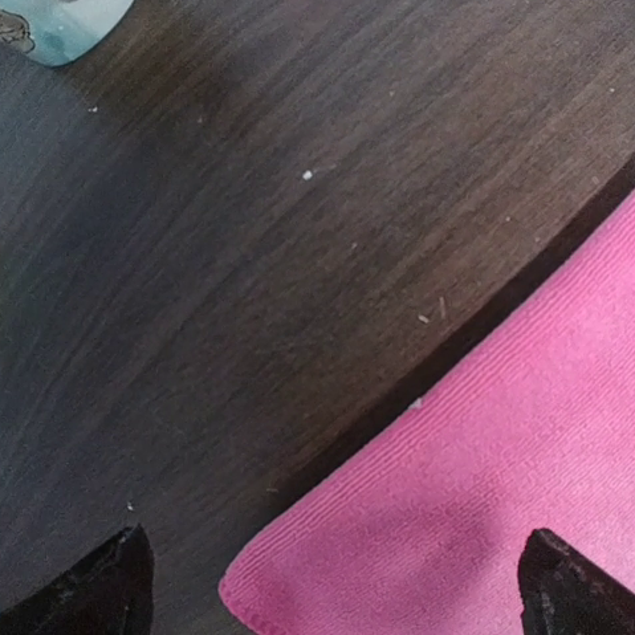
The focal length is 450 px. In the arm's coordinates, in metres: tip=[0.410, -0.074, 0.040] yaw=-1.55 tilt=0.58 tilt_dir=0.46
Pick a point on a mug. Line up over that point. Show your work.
Mug: pixel (52, 31)
Going straight down, the gripper lands at: (358, 528)
Offset right in the picture: about -0.130 m
Offset up in the picture: about 0.190 m
Picture right, in the arm's axes = (cos(yaw), sin(yaw)) = (cos(-1.55), sin(-1.55)) = (0.021, -1.000)
Picture up, in the arm's axes = (-sin(yaw), cos(yaw)) = (1.000, 0.021)
Move = offset right * picture right + offset up * picture up = -0.130 * (0.021, -1.000) + 0.190 * (1.000, 0.021) = (0.187, 0.134) m
Goal = tip + move = (0.410, -0.074) + (0.187, 0.134) = (0.597, 0.060) m
Distance to move = sqrt(0.187^2 + 0.134^2) = 0.230 m
Already lined up (within 0.02 m)? 0.230 >= 0.02, so no
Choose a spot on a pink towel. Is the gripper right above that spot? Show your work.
Pink towel: pixel (589, 423)
Going straight down, the gripper lands at: (358, 528)
Offset right in the picture: about 0.061 m
Offset up in the picture: about 0.030 m
Picture right, in the arm's axes = (cos(yaw), sin(yaw)) = (cos(-1.55), sin(-1.55)) = (0.021, -1.000)
Picture up, in the arm's axes = (-sin(yaw), cos(yaw)) = (1.000, 0.021)
Move = offset right * picture right + offset up * picture up = 0.061 * (0.021, -1.000) + 0.030 * (1.000, 0.021) = (0.031, -0.060) m
Goal = tip + move = (0.410, -0.074) + (0.031, -0.060) = (0.441, -0.134) m
Distance to move = sqrt(0.031^2 + (-0.060)^2) = 0.068 m
Lined up (within 0.02 m)? 0.068 >= 0.02, so no
